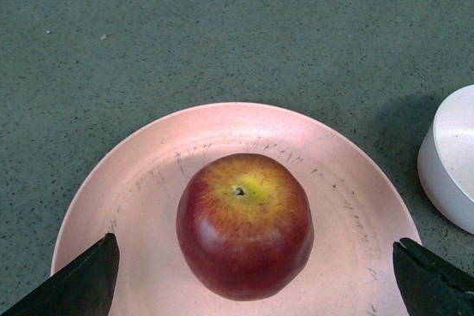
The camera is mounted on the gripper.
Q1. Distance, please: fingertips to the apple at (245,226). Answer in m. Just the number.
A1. 0.062

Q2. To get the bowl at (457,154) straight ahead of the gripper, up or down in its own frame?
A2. down

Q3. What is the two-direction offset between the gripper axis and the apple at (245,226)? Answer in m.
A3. right 0.003, down 0.034

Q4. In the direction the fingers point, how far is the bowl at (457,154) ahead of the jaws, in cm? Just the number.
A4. 16.2

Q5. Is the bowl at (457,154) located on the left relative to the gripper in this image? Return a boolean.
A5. False

